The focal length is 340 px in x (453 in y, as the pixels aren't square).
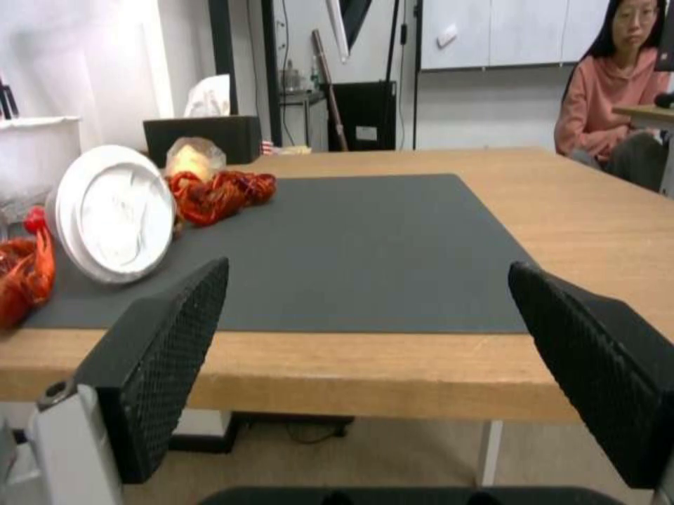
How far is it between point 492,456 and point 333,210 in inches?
29.62

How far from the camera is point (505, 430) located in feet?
3.681

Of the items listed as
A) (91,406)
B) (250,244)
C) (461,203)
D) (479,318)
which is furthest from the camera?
(461,203)

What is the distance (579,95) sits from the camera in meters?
1.556

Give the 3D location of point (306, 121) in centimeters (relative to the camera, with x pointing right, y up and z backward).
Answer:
(-18.1, 54.4, -189.4)

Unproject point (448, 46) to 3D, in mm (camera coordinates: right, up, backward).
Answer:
(740, 1051, -2312)

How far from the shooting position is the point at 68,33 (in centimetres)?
78.0

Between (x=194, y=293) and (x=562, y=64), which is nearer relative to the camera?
(x=194, y=293)

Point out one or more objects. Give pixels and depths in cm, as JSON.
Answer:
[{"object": "table", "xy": [434, 382], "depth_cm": 18.2}]

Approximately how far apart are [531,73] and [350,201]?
109.09 inches

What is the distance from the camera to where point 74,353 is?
8.48 inches

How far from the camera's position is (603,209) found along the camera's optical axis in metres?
0.382

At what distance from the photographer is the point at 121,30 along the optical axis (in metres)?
0.728

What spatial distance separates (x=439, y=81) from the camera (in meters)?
2.671

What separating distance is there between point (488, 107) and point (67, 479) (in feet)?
10.006

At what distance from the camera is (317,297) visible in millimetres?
256

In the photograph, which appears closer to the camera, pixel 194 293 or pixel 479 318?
pixel 194 293

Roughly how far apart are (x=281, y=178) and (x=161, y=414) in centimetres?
53.7
